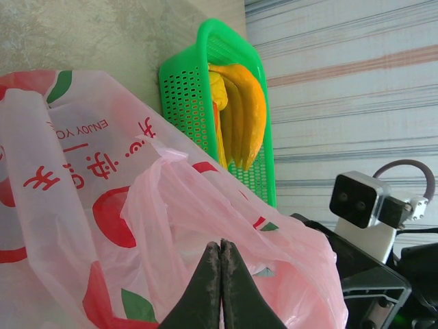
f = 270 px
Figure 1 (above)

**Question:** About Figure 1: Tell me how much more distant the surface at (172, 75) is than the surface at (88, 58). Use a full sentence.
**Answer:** The depth of the surface at (172, 75) exceeds that of the surface at (88, 58) by 7.6 centimetres.

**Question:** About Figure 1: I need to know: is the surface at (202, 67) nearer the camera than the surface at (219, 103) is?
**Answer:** yep

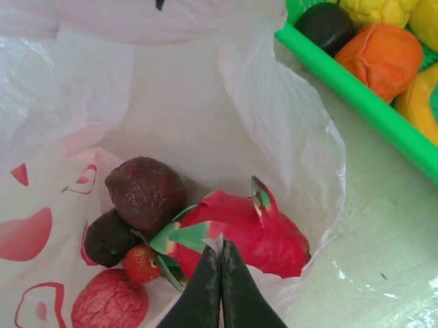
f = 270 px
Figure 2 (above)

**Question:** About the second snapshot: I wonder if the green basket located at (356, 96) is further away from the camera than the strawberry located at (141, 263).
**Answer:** nope

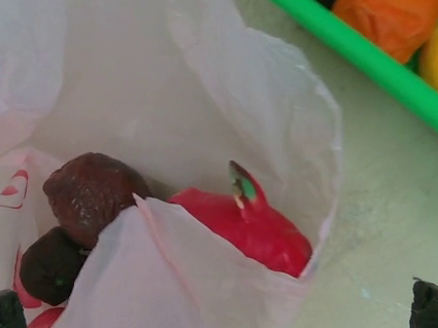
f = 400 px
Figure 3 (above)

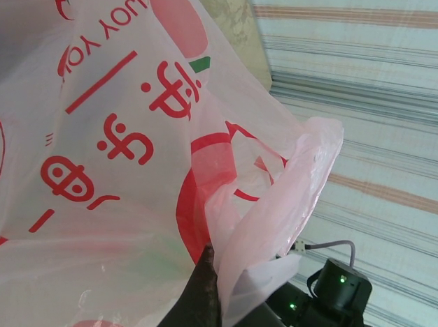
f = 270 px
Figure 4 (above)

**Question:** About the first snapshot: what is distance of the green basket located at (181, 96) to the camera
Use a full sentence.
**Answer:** The range from the camera to the green basket located at (181, 96) is 35.4 centimetres.

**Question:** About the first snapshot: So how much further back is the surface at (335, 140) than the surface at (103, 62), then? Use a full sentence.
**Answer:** The depth of the surface at (335, 140) exceeds that of the surface at (103, 62) by 41.3 centimetres.

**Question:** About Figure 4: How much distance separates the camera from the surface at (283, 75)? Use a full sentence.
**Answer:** Measured from the camera, the surface at (283, 75) is 86.0 centimetres away.

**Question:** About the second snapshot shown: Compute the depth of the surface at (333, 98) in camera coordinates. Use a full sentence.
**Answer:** The surface at (333, 98) lies at roughly 29.9 centimetres from the camera.

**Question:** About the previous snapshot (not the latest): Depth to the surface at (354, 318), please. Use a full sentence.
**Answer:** The surface at (354, 318) appears at a camera distance of 29.6 centimetres.

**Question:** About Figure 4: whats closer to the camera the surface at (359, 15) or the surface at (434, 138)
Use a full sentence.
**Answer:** Between the surface at (359, 15) and the surface at (434, 138), the lens is nearest to the surface at (359, 15).

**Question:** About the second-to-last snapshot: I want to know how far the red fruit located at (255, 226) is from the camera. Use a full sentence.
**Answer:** In camera coordinates, the red fruit located at (255, 226) has a depth of 23.8 centimetres.

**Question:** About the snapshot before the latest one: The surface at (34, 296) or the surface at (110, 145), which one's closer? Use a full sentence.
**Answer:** Looking at the surface at (110, 145) and the surface at (34, 296), the camera sits closer to the surface at (34, 296).

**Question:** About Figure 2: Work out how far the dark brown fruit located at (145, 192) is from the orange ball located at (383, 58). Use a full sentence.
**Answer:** Between the dark brown fruit located at (145, 192) and the orange ball located at (383, 58), the distance is 24.3 centimetres.

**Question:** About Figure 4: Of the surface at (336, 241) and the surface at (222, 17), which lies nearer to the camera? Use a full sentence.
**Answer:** Measured from the camera, the closer of the surface at (336, 241) and the surface at (222, 17) is the surface at (222, 17).

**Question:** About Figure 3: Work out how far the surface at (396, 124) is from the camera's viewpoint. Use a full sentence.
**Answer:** The surface at (396, 124) is at a depth of 32.0 centimetres.

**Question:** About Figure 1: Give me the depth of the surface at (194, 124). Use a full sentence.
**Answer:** The distance between the lens and the surface at (194, 124) is 34.2 centimetres.

